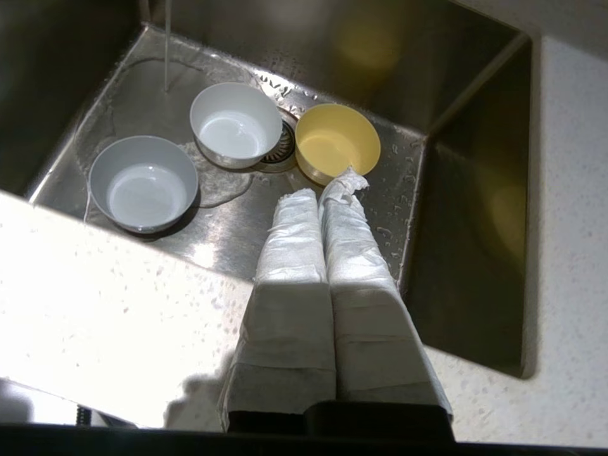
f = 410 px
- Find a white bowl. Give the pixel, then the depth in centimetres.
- x=235, y=124, 56 centimeters
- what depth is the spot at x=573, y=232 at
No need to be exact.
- 35 centimeters
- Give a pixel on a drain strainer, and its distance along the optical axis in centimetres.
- x=283, y=147, 59 centimeters
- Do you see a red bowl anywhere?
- nope
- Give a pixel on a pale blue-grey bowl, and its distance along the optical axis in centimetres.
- x=144, y=183, 50 centimeters
